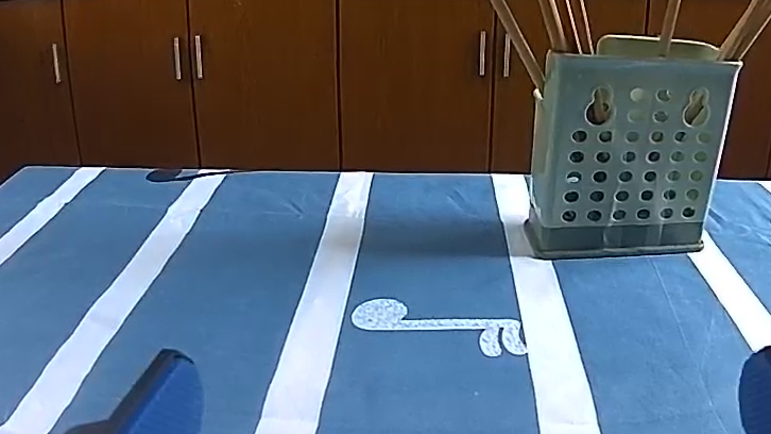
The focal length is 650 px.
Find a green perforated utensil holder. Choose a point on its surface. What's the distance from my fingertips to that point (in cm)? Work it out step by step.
Where the fingertips would meet: at (472, 346), depth ≈ 13.1 cm
Green perforated utensil holder: at (632, 128), depth ≈ 41.0 cm
Forward = object depth - fingertip depth = 41.0 - 13.1 = 27.9 cm
Right of the fingertips ≈ 10.2 cm
Down from the fingertips ≈ -6.5 cm
Total distance = √(forward² + right² + down²) = √(27.9² + 10.2² + (-6.5)²) = 30.4 cm
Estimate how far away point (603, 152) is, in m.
0.419
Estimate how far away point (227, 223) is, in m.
0.460
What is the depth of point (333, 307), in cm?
37.2
